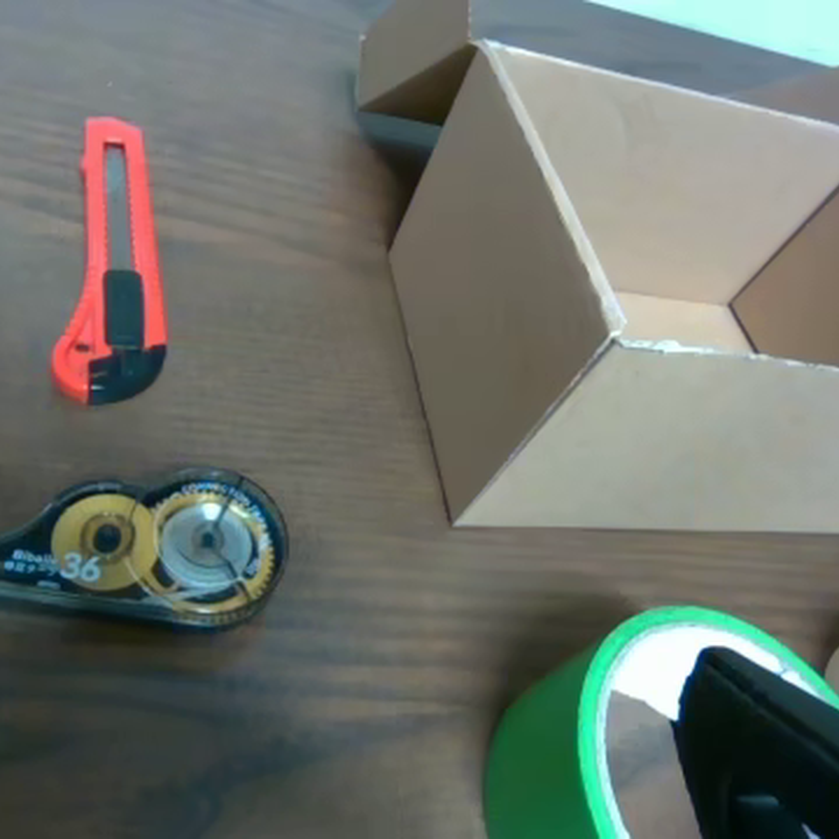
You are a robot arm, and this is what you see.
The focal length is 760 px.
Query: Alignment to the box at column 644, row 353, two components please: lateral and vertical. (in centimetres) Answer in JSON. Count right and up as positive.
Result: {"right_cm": 8.1, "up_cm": 0.3}
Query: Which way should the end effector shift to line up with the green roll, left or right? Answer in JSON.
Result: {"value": "right"}
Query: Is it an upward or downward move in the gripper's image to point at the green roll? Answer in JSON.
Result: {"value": "down"}
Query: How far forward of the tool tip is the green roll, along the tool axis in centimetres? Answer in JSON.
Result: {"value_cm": 5.0}
